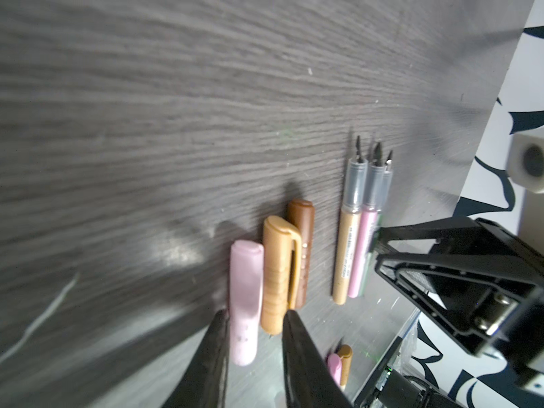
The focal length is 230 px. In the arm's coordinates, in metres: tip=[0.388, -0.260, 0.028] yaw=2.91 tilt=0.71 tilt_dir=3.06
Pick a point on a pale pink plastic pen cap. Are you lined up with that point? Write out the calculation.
Pale pink plastic pen cap: pixel (244, 282)
Where the gripper would land if lowered vertically: (249, 323)
Offset right in the picture ≈ -0.001 m
Offset up in the picture ≈ 0.019 m
Picture right, in the arm's axes = (cos(yaw), sin(yaw)) = (cos(2.91), sin(2.91)) = (-0.973, 0.230)
Picture up, in the arm's axes = (-sin(yaw), cos(yaw)) = (-0.230, -0.973)
Move = offset right × picture right + offset up × picture up = -0.001 × (-0.973, 0.230) + 0.019 × (-0.230, -0.973) = (-0.003, -0.019) m
New position = tip + move = (0.388, -0.260) + (-0.003, -0.019) = (0.385, -0.279) m
Distance to move = √((-0.003)² + (-0.019)²) = 0.019 m
Lined up (within 0.02 m)? 0.019 < 0.02, so yes
